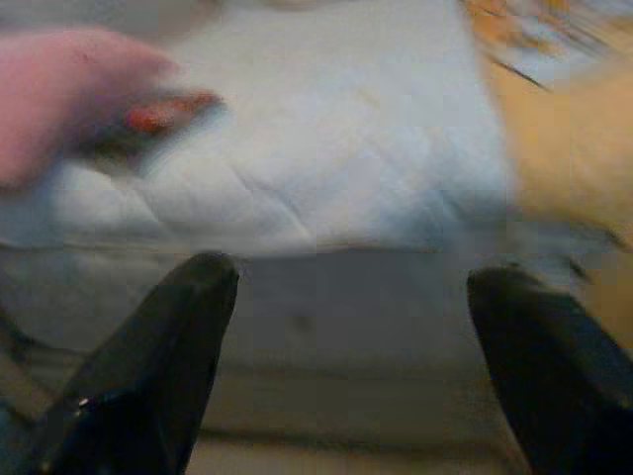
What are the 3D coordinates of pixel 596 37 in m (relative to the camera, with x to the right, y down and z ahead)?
(0.367, -0.270, 0.529)

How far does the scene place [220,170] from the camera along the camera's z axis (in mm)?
470

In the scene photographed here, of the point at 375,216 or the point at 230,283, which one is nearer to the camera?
the point at 230,283

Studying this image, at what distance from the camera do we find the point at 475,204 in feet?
1.278

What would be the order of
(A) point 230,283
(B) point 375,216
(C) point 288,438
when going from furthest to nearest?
(C) point 288,438, (B) point 375,216, (A) point 230,283

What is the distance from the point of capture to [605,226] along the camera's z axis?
35.5cm

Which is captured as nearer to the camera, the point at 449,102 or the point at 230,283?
the point at 230,283

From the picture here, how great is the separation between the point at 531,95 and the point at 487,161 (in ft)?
0.397

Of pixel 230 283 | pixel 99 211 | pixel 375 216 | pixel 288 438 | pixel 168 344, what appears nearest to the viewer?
pixel 168 344

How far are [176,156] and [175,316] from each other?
474 millimetres

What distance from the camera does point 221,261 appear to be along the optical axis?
0.094m

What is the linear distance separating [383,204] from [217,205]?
189 millimetres

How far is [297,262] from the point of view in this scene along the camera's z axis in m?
0.459

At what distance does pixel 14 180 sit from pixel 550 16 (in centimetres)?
78.0

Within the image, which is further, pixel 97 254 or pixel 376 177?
pixel 97 254

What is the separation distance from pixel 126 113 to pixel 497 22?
62.7cm

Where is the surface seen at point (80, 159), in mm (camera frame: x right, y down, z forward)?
(-315, -105, 522)

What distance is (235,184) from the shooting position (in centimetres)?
45.7

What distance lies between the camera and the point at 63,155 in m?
0.530

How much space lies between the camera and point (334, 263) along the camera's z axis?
44.9 cm

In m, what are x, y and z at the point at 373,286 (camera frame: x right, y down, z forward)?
(0.060, 0.053, 0.456)

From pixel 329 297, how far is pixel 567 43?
0.480 meters

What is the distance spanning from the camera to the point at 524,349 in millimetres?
74
